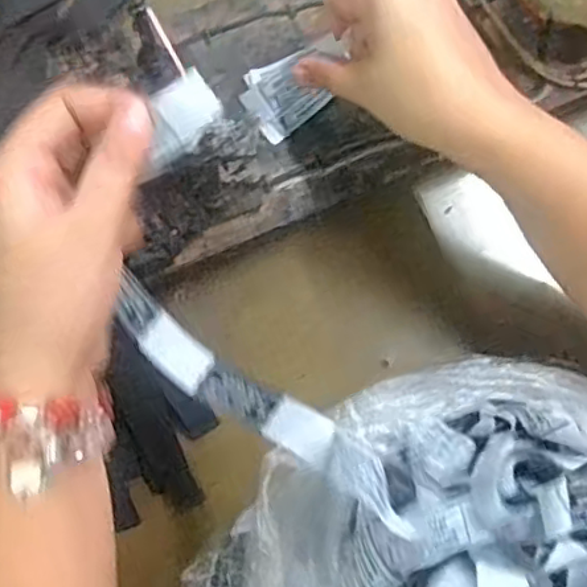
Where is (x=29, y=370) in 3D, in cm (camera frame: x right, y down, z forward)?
(-9.7, 2.9, 26.7)

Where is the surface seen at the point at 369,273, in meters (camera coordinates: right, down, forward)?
(0.043, -0.010, 0.428)

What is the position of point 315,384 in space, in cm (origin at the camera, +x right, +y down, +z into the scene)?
(1.2, 5.5, 43.4)

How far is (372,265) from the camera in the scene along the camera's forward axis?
428mm

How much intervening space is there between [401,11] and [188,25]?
0.490ft

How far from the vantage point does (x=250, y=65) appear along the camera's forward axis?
0.444m

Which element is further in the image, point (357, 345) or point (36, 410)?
point (357, 345)

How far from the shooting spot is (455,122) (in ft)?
1.163

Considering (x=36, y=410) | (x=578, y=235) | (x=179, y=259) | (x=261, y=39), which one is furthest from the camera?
(x=261, y=39)

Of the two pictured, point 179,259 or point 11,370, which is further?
point 179,259

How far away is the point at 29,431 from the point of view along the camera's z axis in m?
0.266

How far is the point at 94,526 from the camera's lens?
30.2cm

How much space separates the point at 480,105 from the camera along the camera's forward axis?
350mm

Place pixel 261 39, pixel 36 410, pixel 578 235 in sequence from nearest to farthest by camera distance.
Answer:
pixel 36 410 < pixel 578 235 < pixel 261 39

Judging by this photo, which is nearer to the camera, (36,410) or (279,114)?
(36,410)

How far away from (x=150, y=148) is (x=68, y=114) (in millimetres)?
34

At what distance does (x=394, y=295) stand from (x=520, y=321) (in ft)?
0.240

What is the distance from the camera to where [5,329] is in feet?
0.882

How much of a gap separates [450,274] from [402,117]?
0.111m

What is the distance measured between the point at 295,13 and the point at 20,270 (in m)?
0.263

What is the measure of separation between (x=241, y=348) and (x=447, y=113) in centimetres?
17.6

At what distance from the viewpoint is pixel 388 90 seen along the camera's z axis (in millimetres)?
364

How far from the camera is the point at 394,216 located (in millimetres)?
430
